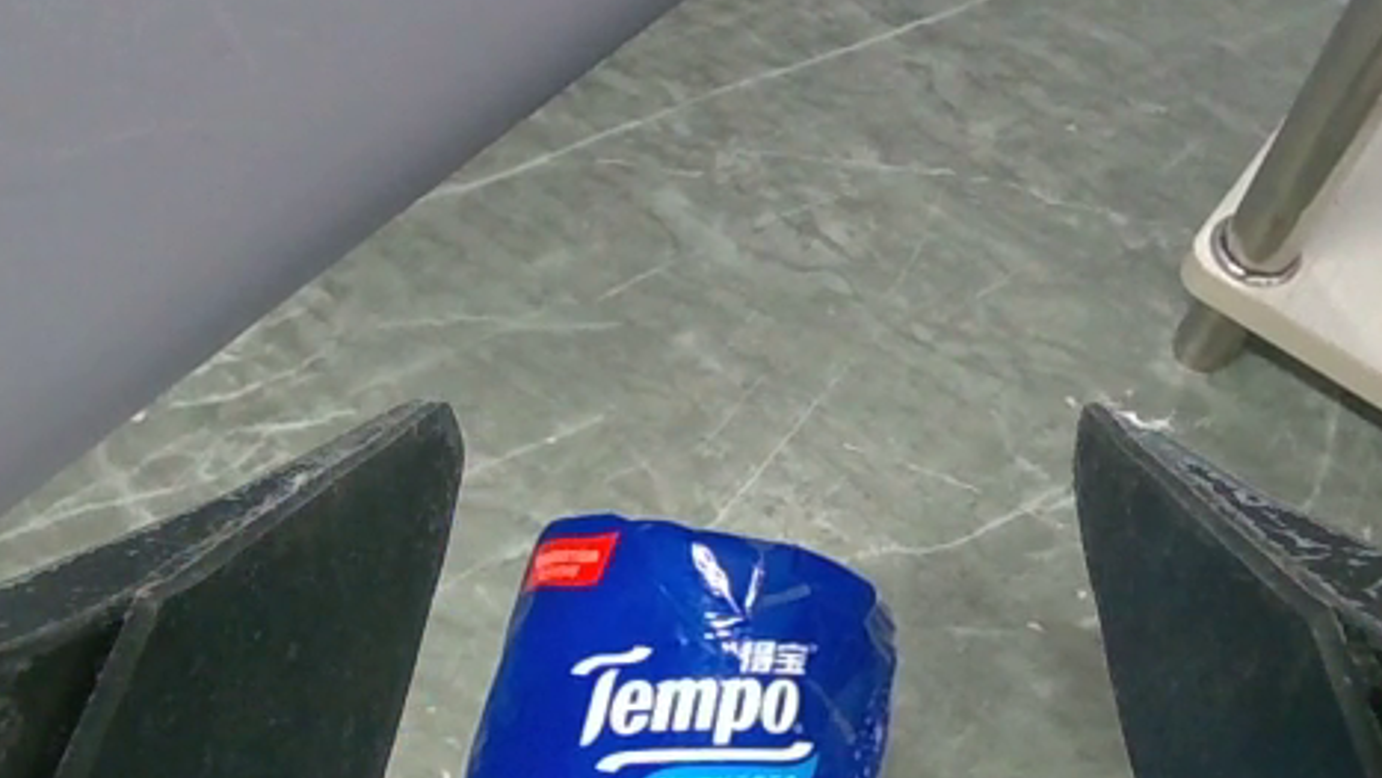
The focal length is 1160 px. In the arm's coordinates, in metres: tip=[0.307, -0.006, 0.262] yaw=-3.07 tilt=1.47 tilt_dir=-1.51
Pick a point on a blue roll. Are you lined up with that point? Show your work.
Blue roll: pixel (676, 764)
Going straight down, the gripper lands at: (777, 734)
Gap right in the picture ~ -0.024 m
Gap up in the picture ~ -0.008 m
Picture right, in the arm's axes = (cos(yaw), sin(yaw)) = (cos(-3.07), sin(-3.07)) = (-0.997, -0.072)
Picture up, in the arm's axes = (-sin(yaw), cos(yaw)) = (0.072, -0.997)
Move = gap right * picture right + gap up * picture up = -0.024 * (-0.997, -0.072) + (-0.008) * (0.072, -0.997) = (0.023, 0.010) m
New position = tip + move = (0.307, -0.006) + (0.023, 0.010) = (0.330, 0.004) m
Distance to move = sqrt(0.023**2 + 0.010**2) = 0.025 m
Lined up (within 0.02 m)? 0.025 >= 0.02, so no
